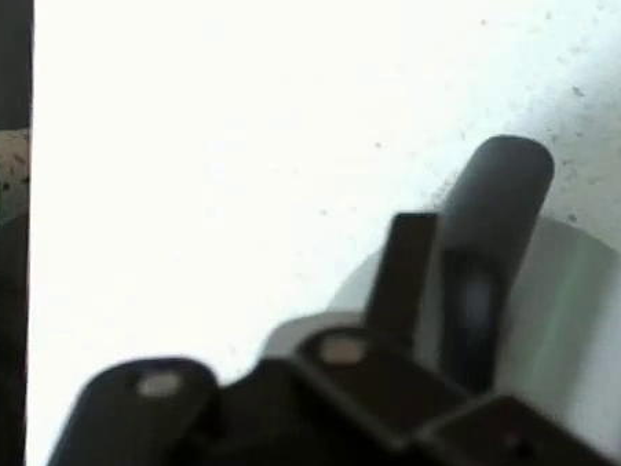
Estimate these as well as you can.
Input: How much distance separates the camera from the point at (620, 455) in inches? Round it. Digits only.
Output: 13
Input: Camera-to-point at (87, 315) range in inches? Round it. Digits only.
Output: 19
Input: What distance separates the point at (442, 343) from the camera in inches? Round it. Digits only.
Output: 10
Input: the depth at the point at (277, 177) in inches? Round it. Digits only.
Output: 17
Input: Estimate how far from the lens the point at (496, 149) is. I need it in inches. Round it. Digits only.
Output: 13
